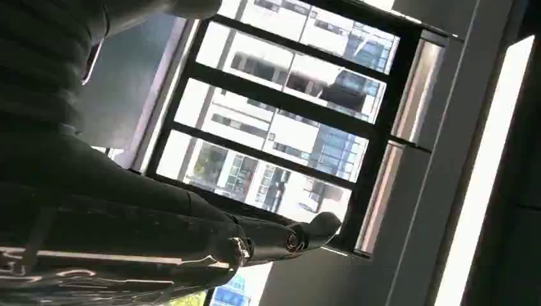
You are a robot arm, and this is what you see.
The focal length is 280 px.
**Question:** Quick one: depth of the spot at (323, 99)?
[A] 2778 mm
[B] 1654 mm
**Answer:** A

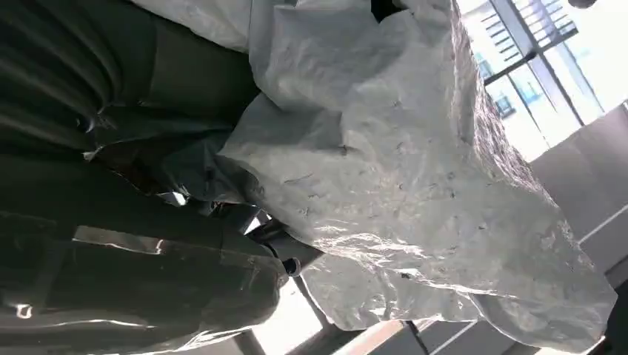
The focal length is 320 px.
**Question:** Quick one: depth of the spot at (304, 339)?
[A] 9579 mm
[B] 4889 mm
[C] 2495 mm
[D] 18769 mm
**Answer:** C

